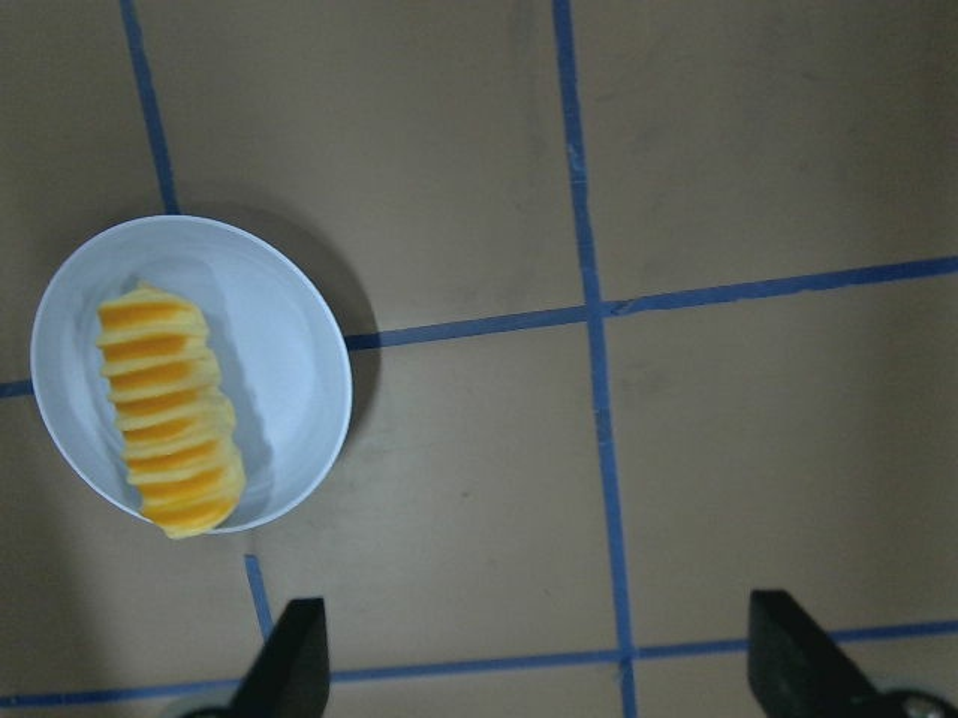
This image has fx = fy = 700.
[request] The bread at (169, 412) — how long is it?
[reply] Maybe 15.3 centimeters.
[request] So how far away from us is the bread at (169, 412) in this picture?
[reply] Depth: 40.5 centimeters.
